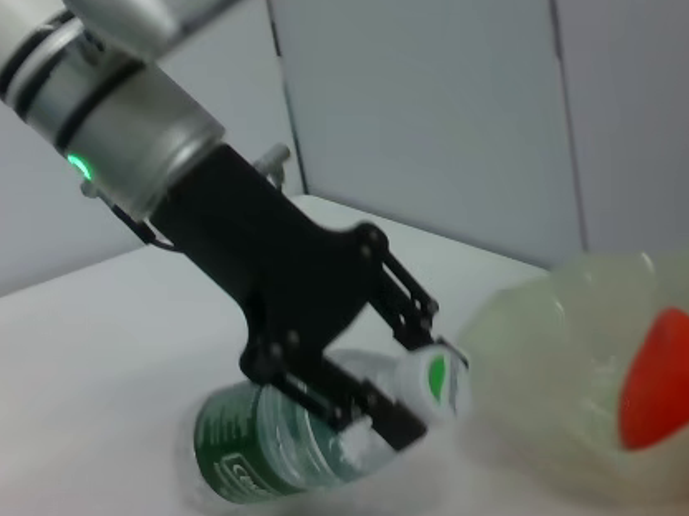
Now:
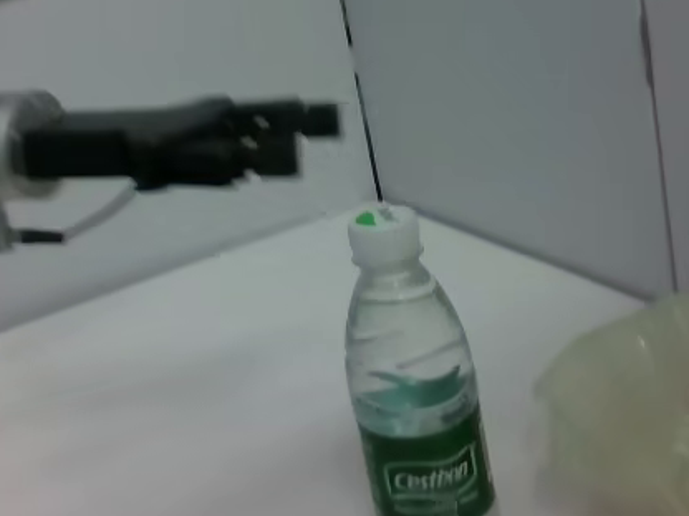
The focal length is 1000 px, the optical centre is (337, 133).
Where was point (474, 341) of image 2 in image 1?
hidden
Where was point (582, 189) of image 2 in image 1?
[498, 168]
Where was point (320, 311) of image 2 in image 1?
hidden
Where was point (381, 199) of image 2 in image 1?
[308, 193]
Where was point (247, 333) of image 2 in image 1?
[175, 314]
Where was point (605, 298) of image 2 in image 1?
[521, 271]
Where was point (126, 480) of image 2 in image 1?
[57, 449]
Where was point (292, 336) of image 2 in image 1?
[220, 316]
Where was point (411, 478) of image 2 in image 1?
hidden
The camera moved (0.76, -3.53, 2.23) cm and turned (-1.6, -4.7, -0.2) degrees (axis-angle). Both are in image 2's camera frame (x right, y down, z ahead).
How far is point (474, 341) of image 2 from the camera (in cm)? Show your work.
Match in image 1: hidden, so can't triangulate
Depth ≈ 69.8 cm
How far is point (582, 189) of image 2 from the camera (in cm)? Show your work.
Match in image 1: (498, 168)
Lens distortion: small
With the camera's turn undone = (498, 168) rotated by (1.6, 4.7, 0.2) degrees = (583, 141)
Parallax in y = 141 - 189 = -48 px
Pixels from centre = 141 - 133 = 8 px
Depth = (focal length × move down - pixels from centre × move ahead) / parallax = (1000 × (-3.53) - 8 × 2.23) / (-48) = (-3530 - 17.84) / (-48) = -3547.84 / (-48) = 73.9 cm
